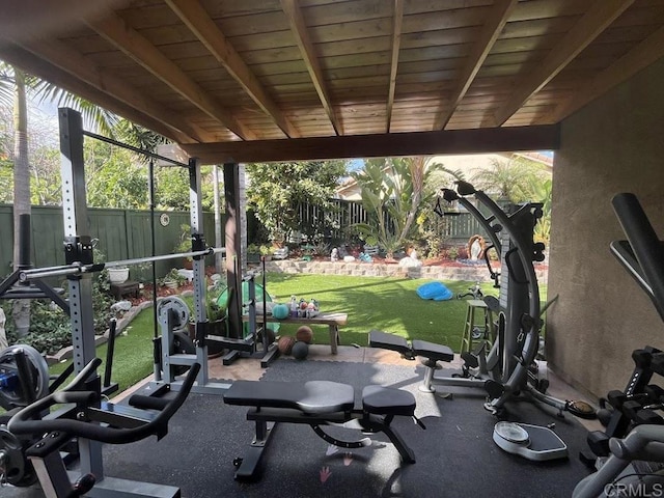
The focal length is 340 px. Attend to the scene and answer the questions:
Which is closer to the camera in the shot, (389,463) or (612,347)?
(389,463)

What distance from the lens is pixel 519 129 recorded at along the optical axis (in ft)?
10.9

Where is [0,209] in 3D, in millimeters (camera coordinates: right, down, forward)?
(-3795, -457, 3908)

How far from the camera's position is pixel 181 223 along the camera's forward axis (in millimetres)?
8055

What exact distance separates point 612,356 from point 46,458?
349cm

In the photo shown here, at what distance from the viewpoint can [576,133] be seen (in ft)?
9.93

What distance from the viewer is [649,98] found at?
225 cm

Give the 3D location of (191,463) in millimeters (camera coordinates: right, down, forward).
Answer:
(-886, 1350, 2150)

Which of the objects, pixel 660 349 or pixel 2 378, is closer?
pixel 2 378

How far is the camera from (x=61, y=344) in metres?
3.83

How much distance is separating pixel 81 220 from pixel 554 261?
3934 mm

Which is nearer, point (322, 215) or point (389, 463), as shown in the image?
point (389, 463)

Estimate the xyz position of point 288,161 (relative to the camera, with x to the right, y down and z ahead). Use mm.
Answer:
(-497, -1013, 3943)

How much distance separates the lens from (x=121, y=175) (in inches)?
361

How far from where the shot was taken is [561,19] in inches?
75.9

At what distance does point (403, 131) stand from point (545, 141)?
4.61 feet

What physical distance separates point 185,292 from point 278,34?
5417 mm

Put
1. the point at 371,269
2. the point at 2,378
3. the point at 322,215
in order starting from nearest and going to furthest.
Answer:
the point at 2,378, the point at 371,269, the point at 322,215

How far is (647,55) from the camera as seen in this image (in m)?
2.16

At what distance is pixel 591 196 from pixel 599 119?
61cm

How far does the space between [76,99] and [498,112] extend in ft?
18.4

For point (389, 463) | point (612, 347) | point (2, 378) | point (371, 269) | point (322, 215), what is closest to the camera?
point (2, 378)

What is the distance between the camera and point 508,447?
2.23m
